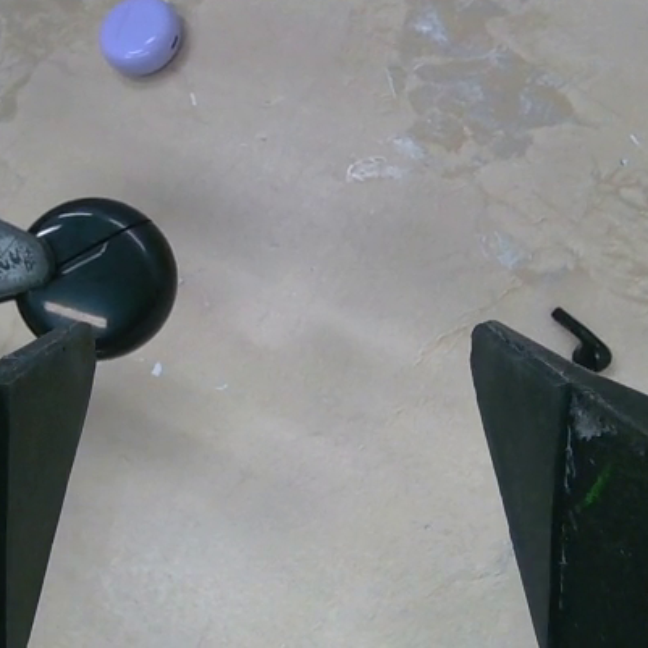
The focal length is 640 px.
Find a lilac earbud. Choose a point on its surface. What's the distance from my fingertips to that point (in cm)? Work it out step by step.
Where the fingertips would meet: at (282, 336), depth ~ 15.0 cm
Lilac earbud: at (141, 33), depth ~ 36.6 cm
Forward = object depth - fingertip depth = 36.6 - 15.0 = 21.6 cm
Right of the fingertips ~ -8.3 cm
Down from the fingertips ~ -15.2 cm
Distance = sqrt(forward**2 + right**2 + down**2) = sqrt(21.6**2 + (-8.3)**2 + (-15.2)**2) = 27.7 cm
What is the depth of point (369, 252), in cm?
32.0
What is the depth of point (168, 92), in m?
0.376
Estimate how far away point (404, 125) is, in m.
0.333
